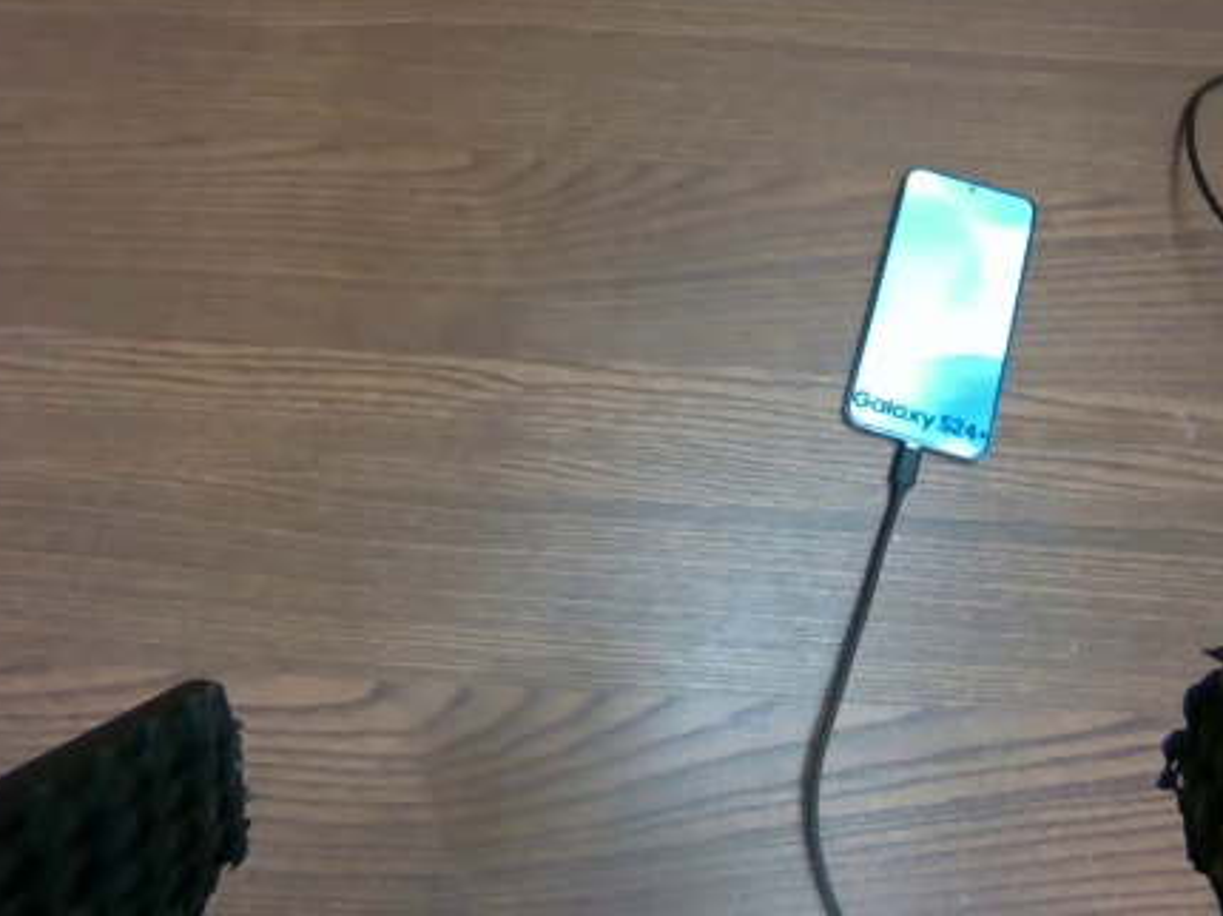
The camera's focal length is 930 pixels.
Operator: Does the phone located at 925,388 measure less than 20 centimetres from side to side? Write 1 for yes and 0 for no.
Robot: 1
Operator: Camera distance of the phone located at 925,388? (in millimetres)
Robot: about 476 millimetres
